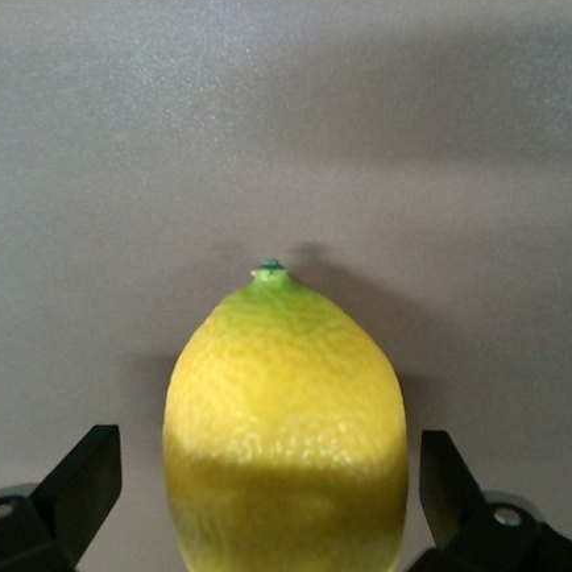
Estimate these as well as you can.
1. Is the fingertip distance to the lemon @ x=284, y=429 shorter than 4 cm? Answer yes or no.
No.
